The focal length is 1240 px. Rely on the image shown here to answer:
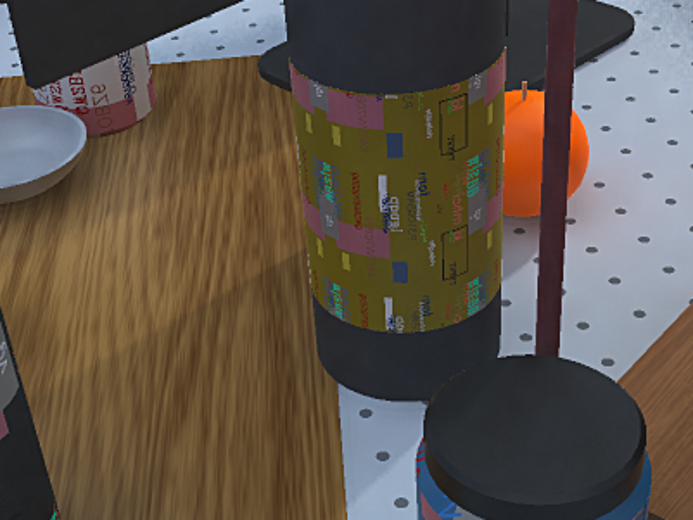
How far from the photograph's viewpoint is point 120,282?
65.2cm

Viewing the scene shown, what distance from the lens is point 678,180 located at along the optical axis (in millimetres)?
703

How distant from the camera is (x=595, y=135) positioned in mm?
749

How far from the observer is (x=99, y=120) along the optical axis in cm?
77.1

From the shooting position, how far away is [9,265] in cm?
67.2

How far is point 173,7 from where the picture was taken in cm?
67.0
